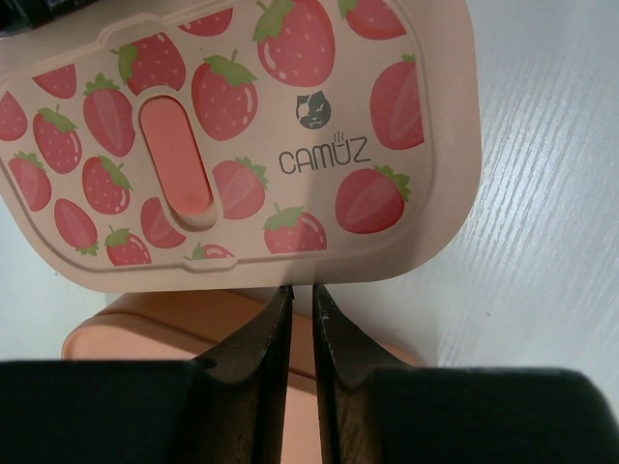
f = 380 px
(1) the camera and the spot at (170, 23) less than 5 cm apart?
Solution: no
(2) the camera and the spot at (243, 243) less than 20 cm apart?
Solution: yes
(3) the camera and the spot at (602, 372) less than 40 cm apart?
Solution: yes
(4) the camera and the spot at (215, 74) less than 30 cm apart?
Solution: yes
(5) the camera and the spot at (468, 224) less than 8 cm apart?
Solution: no
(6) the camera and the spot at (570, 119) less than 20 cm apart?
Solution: yes
